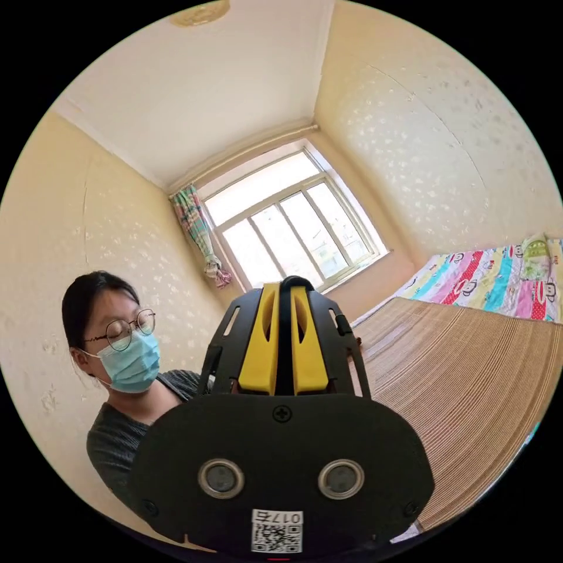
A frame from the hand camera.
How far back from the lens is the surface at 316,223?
It's roughly 2.00 m from the lens.
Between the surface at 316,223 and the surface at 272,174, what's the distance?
About 0.99 m.
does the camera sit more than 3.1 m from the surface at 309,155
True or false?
false
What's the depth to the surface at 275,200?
Somewhere near 2.01 m.
